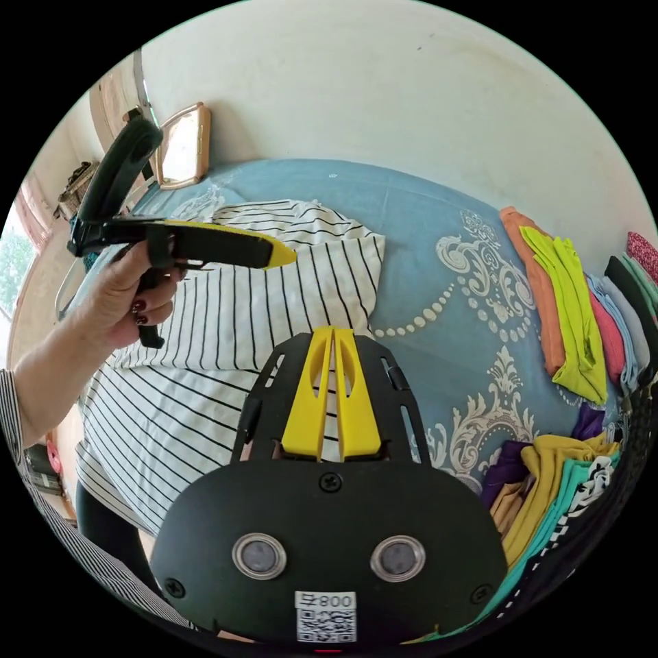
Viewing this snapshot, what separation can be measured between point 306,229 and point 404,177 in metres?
0.370

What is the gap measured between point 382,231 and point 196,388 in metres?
0.396

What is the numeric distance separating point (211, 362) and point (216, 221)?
33.4 centimetres

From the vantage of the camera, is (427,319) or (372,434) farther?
(427,319)

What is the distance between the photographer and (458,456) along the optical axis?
17.9 cm

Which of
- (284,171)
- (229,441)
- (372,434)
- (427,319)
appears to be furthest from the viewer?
(284,171)

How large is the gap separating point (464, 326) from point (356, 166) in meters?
0.525

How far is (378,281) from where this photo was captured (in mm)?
274

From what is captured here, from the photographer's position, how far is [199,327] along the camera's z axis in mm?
250

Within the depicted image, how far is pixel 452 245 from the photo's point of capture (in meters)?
0.307

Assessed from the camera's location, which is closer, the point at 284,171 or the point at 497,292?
the point at 497,292

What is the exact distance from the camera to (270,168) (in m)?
0.456

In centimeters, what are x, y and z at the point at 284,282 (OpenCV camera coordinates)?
(-6.9, -7.8, 27.3)

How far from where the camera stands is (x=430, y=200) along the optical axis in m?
0.367

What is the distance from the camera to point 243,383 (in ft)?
0.716

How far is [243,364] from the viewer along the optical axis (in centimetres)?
22.7

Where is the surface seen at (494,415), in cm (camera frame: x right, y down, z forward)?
(22.1, 10.8, 19.1)

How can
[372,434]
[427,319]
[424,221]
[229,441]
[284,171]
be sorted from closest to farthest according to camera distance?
[372,434] → [229,441] → [427,319] → [424,221] → [284,171]

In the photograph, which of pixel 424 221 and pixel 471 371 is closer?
pixel 471 371

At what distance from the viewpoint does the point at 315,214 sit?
316 millimetres

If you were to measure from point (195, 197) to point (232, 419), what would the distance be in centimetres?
68.6

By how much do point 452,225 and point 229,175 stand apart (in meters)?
0.696

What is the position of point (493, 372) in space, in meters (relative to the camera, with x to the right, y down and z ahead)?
(0.231, 0.053, 0.215)
